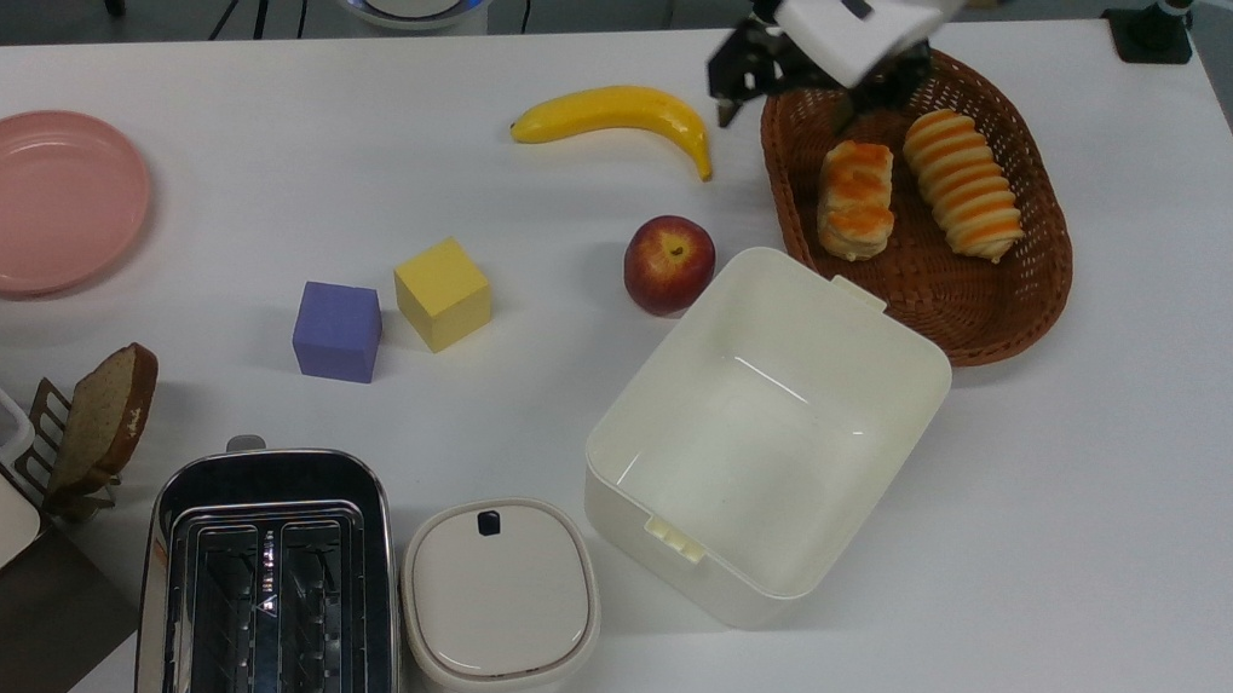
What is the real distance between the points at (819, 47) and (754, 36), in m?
0.105
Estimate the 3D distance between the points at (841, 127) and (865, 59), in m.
0.209
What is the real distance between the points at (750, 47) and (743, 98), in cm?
5.7
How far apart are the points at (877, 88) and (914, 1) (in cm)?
17.6
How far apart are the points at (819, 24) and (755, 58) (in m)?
0.109
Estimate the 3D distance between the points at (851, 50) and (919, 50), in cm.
15.6
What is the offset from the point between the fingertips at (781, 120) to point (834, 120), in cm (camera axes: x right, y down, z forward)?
4.3, -0.2, 0.6
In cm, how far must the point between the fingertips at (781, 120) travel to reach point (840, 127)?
4.5
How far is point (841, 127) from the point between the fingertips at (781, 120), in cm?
4.6
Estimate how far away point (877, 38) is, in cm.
63.3
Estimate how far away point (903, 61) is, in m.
0.756
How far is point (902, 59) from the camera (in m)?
0.756
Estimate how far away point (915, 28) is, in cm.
63.9
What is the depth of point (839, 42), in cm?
63.3
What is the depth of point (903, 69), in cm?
76.6
